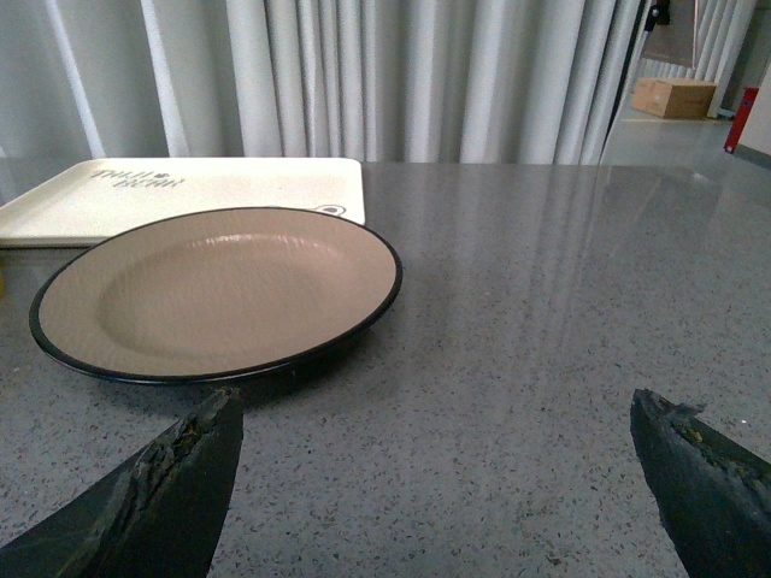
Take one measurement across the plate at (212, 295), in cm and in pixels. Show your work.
True span ≈ 20.9 cm
Edges: (30, 325), (400, 266)
Apparent span = sqrt((400 - 30)^2 + (325 - 266)^2) = 375 px
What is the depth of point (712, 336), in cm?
34.1
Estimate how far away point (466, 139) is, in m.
0.731
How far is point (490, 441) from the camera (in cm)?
25.1
